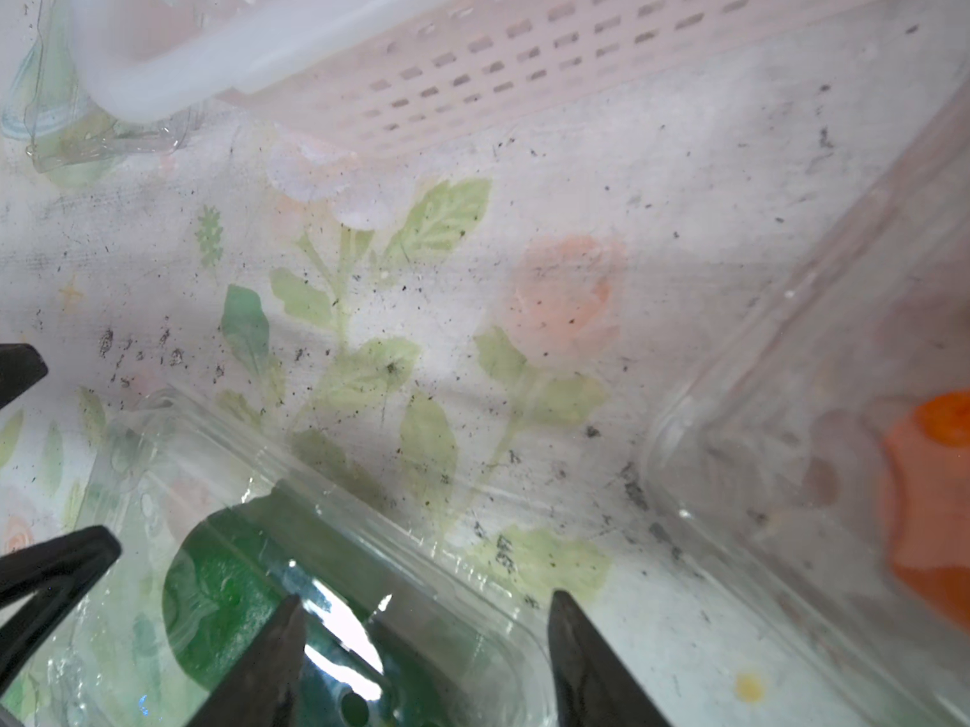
Operator: Which way should you move, and how far in each direction, so you point directly at the container @ (602, 23)?
A. 5.1 cm left, then 11.5 cm up
B. 5.1 cm right, then 11.5 cm up
C. 5.1 cm left, then 11.5 cm down
D. 5.1 cm right, then 11.5 cm down
Robot: B
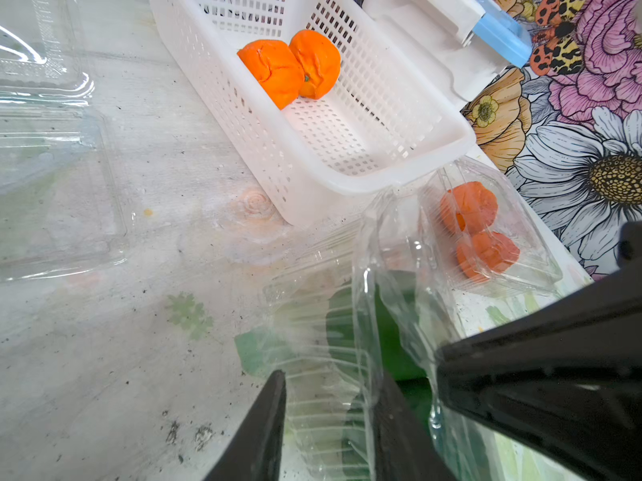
Operator: Which way should you move, and how far in each direction, so you point directly at the orange @ (269, 59)?
A. 6.3 cm right, then 11.2 cm up
B. 6.3 cm right, then 11.2 cm down
C. 6.3 cm left, then 11.2 cm down
D. 6.3 cm left, then 11.2 cm up
Robot: D
